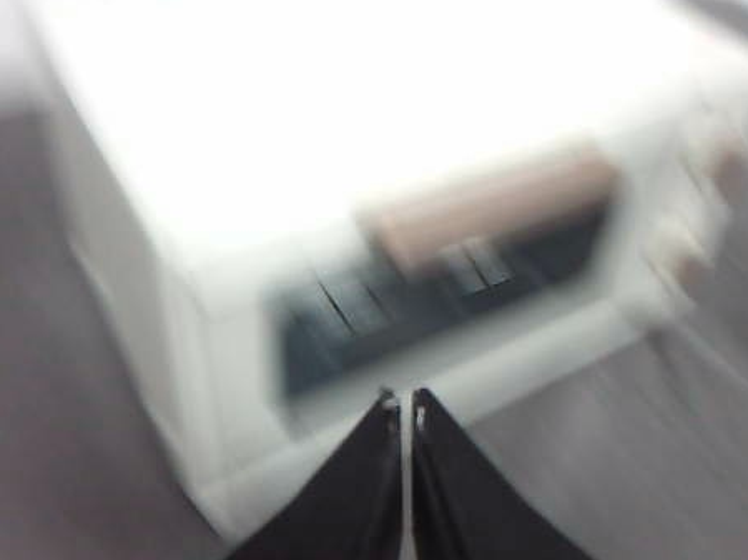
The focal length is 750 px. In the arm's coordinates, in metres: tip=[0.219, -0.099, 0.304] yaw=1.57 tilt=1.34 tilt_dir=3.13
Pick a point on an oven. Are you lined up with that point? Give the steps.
Oven: at (396, 198)
Where the gripper would land if lowered vertically: below the picture
Error right in the picture ≈ -0.002 m
Error up in the picture ≈ 0.180 m
Picture right, in the arm's axes = (cos(yaw), sin(yaw)) = (cos(1.57), sin(1.57)) = (0.001, 1.000)
Picture up, in the arm's axes = (-sin(yaw), cos(yaw)) = (-1.000, 0.001)
Move = error right * picture right + error up * picture up = -0.002 * (0.001, 1.000) + 0.180 * (-1.000, 0.001) = (-0.180, -0.002) m
Target = tip + move = (0.219, -0.099) + (-0.180, -0.002) = (0.039, -0.101) m
Length of the move = sqrt((-0.180)^2 + (-0.002)^2) = 0.180 m
Lined up (within 0.02 m)? 0.180 >= 0.02, so no
